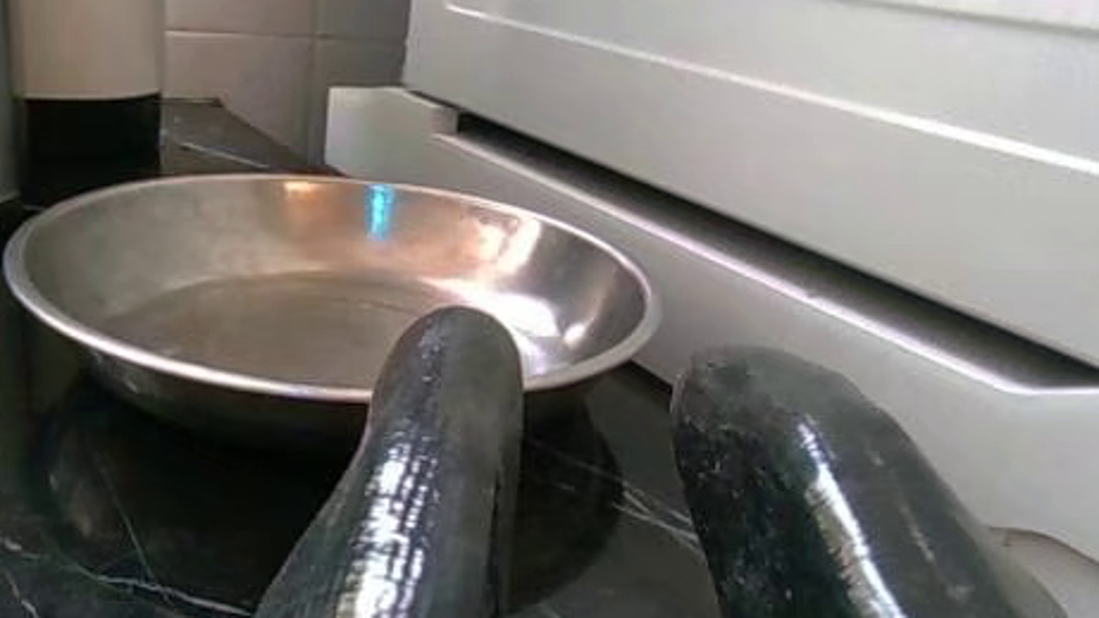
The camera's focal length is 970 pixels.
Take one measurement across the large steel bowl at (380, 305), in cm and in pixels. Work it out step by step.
True size ~ 16.7 cm
Edge pixels: (22, 305), (656, 305)
Size in pixels = 656 - 22 = 634 px
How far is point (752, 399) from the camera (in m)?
0.083
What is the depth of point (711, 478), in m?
0.089
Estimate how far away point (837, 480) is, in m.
0.069
